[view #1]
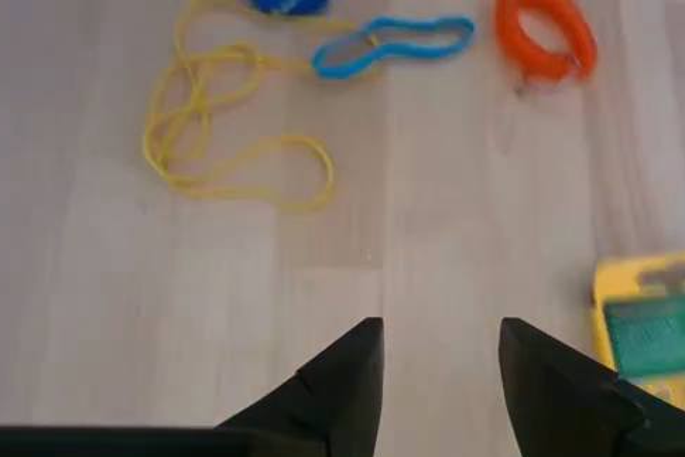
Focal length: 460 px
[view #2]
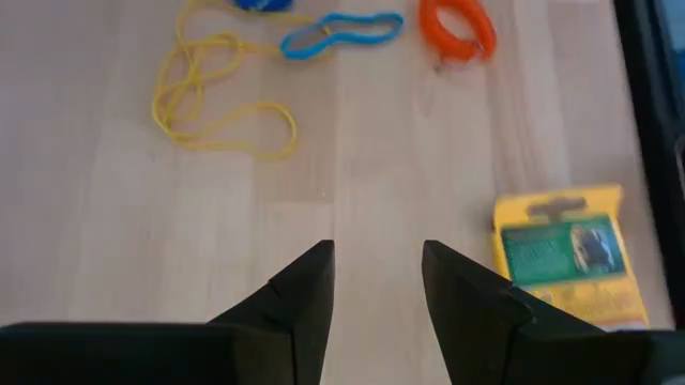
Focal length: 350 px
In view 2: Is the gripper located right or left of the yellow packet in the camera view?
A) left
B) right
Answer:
A
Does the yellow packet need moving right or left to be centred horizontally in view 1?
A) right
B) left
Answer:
B
